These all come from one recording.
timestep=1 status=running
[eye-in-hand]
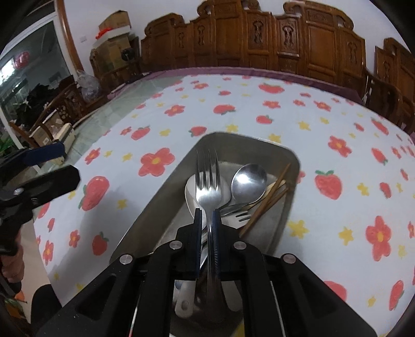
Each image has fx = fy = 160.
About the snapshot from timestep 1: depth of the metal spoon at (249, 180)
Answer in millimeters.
172 millimetres.
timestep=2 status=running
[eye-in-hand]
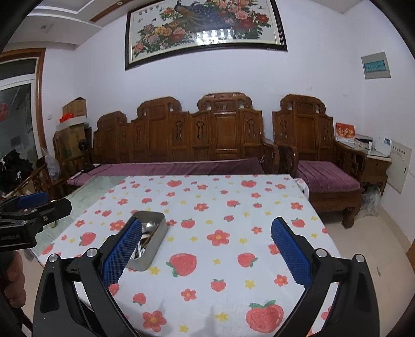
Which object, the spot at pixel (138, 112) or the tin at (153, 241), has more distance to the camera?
The spot at pixel (138, 112).
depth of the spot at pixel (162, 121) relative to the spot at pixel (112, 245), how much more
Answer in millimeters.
1482 millimetres.
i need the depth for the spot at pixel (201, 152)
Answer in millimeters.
1523 millimetres.
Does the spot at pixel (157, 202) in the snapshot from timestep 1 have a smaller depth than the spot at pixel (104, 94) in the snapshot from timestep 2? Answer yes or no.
Yes.
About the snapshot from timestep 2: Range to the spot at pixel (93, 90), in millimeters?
1582 millimetres.
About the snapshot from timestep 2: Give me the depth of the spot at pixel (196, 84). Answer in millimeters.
1409 millimetres.
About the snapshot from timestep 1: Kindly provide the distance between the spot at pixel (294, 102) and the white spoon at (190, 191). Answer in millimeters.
352 millimetres.
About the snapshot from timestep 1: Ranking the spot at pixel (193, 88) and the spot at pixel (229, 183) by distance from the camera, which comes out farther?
The spot at pixel (193, 88).
